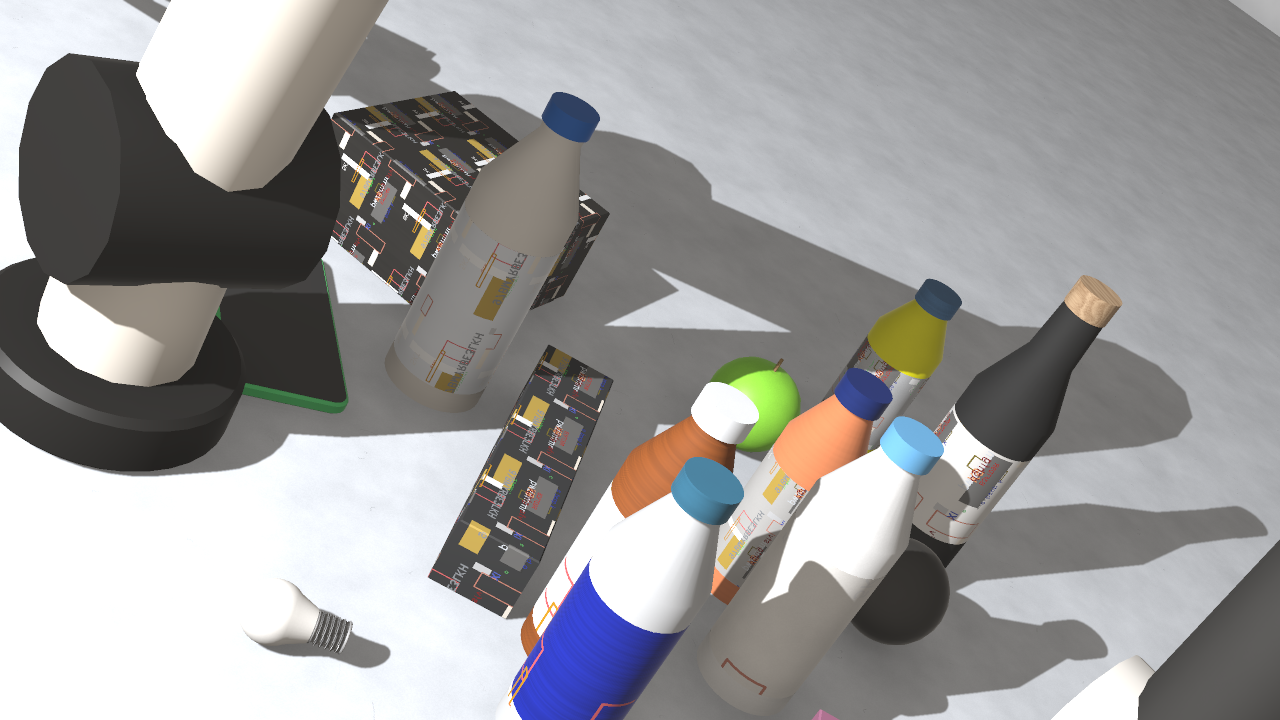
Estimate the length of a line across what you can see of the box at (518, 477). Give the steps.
Actual size ≈ 4.8 cm
Opposite edges: (486, 461), (564, 500)
Size in pixels = √((564 − 486)² + (500 − 461)²) = 87 px
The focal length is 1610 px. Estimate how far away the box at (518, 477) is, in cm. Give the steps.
Distance from the camera = focal length × actual size ÷ size in pixels = 1610 × 4.8 ÷ 87 = 88.8 cm
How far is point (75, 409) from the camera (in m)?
0.767
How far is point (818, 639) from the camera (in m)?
0.856
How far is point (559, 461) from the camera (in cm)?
90.7
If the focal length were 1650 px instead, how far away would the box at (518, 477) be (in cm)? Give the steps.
Distance from the camera = focal length × actual size ÷ size in pixels = 1650 × 4.8 ÷ 87 = 91.0 cm
